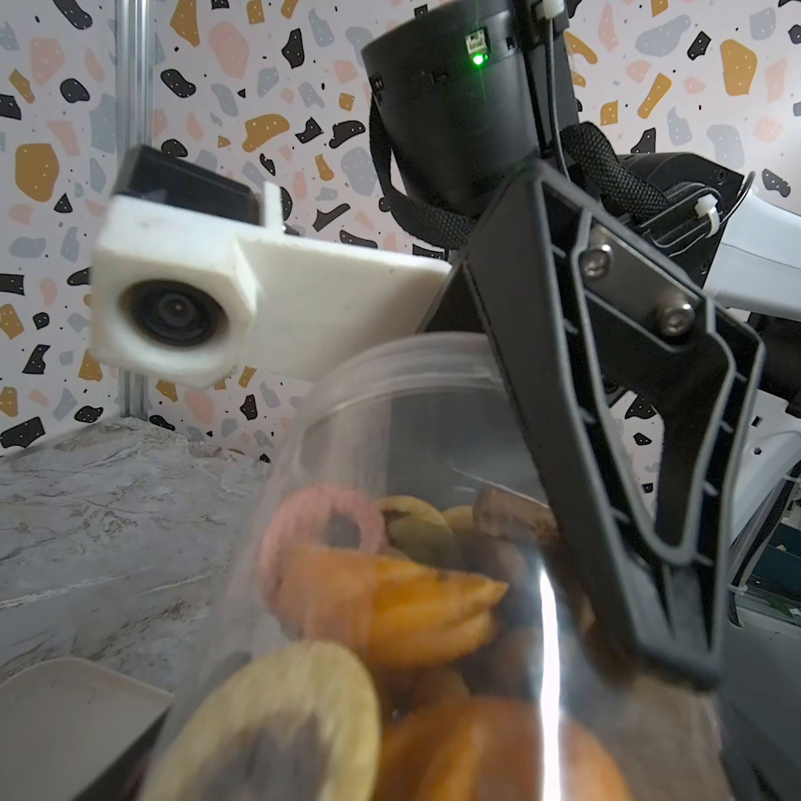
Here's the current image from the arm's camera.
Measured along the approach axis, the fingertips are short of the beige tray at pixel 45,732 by 13 cm.
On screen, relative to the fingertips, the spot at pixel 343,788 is lower.
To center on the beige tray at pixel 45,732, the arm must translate left.
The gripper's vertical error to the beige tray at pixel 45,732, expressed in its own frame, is 24 cm down.
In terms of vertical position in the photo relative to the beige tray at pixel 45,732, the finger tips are further up.
